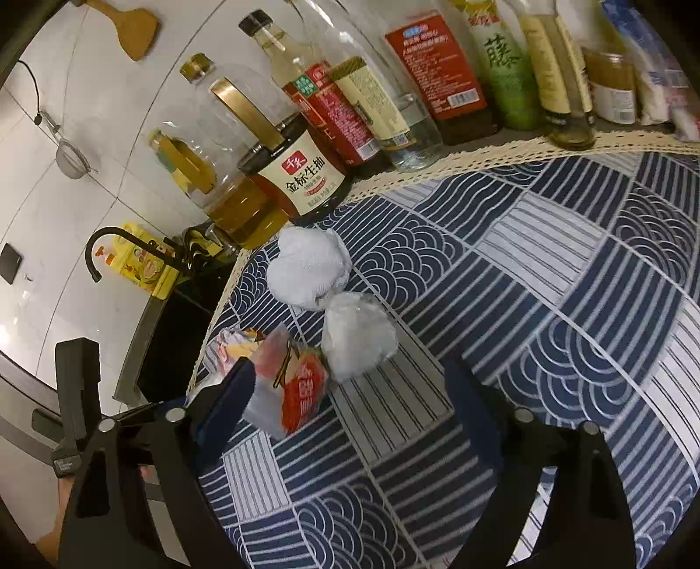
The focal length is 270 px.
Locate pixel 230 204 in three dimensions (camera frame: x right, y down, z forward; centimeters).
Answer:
(-16.2, -11.9, 33.6)

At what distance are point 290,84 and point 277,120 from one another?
3.00 inches

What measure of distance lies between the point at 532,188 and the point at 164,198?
72.1cm

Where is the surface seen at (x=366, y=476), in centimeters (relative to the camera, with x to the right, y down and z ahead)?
(1.2, 11.5, 13.7)

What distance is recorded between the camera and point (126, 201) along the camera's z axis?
572 mm

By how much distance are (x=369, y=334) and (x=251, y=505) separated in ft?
0.604

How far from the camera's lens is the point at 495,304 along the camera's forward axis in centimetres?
14.7

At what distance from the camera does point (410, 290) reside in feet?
0.631

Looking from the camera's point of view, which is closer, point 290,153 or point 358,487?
point 358,487

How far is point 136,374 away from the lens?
54.1 cm

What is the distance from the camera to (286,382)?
0.143 metres

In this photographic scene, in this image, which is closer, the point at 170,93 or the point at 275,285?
the point at 275,285

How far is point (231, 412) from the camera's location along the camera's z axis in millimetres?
87

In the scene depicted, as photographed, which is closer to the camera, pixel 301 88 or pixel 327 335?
pixel 327 335

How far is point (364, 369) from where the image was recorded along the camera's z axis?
0.549ft

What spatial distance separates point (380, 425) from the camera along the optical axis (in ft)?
0.499

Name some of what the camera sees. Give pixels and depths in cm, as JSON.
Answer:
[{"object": "cup", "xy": [271, 394], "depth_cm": 14.0}]

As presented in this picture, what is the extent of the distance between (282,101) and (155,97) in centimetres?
26.9
